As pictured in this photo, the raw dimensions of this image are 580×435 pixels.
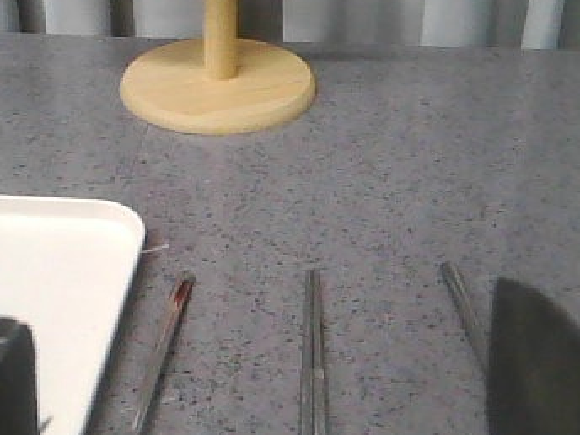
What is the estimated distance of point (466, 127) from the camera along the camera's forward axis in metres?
0.588

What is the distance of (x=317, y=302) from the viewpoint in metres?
0.431

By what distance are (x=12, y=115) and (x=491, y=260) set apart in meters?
0.343

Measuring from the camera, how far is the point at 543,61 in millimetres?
682

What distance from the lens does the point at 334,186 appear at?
522 mm

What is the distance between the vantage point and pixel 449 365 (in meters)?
0.400

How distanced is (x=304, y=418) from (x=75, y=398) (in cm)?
10.1

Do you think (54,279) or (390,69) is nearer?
(54,279)

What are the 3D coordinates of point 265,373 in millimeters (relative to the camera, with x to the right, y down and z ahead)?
(-12, 72, 392)

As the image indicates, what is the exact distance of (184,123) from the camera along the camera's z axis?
0.568 m

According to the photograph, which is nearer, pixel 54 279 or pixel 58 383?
pixel 58 383

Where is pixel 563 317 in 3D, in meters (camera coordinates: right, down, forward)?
(0.035, 0.013, 0.110)

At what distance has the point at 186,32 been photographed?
0.714 metres

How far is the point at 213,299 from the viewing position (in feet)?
1.415

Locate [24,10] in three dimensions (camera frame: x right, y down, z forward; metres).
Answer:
(-0.237, -0.184, 0.721)

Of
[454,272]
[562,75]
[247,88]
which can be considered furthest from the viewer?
[562,75]

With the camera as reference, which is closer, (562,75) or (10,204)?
(10,204)

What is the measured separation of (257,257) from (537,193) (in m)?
0.184

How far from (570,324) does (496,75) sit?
0.579m

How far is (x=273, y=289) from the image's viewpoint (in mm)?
439

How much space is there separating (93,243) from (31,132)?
14.4cm

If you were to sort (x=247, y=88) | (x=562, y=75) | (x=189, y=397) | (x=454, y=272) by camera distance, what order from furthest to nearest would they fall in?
(x=562, y=75)
(x=247, y=88)
(x=454, y=272)
(x=189, y=397)

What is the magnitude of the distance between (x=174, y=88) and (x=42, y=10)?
0.646ft
